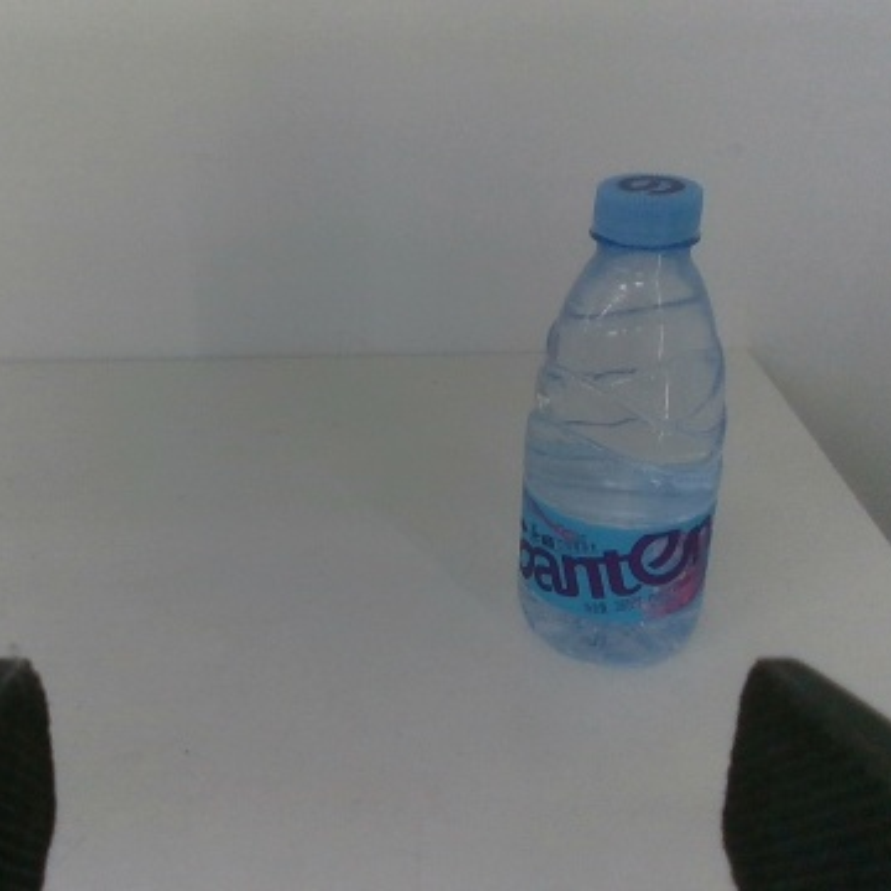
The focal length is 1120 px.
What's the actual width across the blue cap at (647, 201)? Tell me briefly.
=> The blue cap at (647, 201) is approximately 3.1 cm in width.
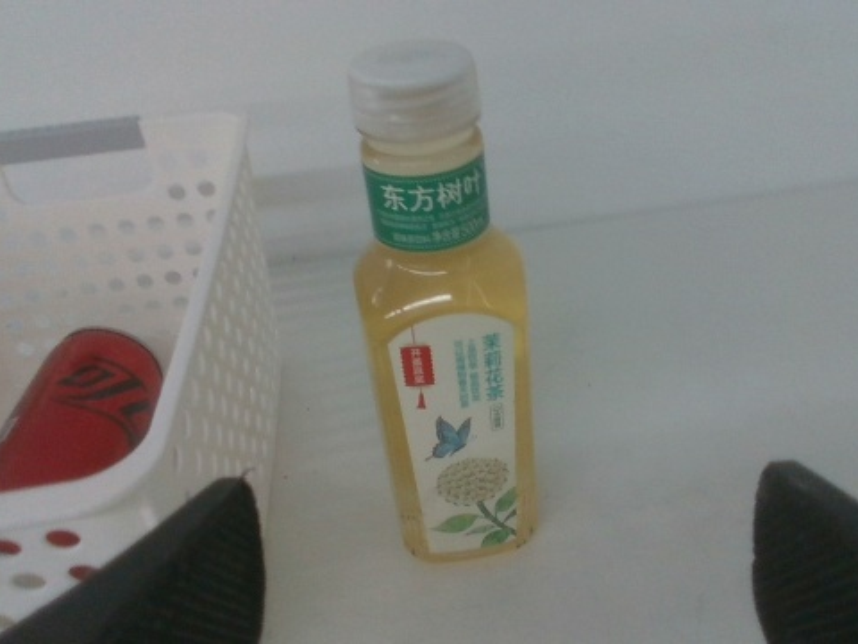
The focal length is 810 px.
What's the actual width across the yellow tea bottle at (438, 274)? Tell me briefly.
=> The yellow tea bottle at (438, 274) is approximately 5.7 cm in width.
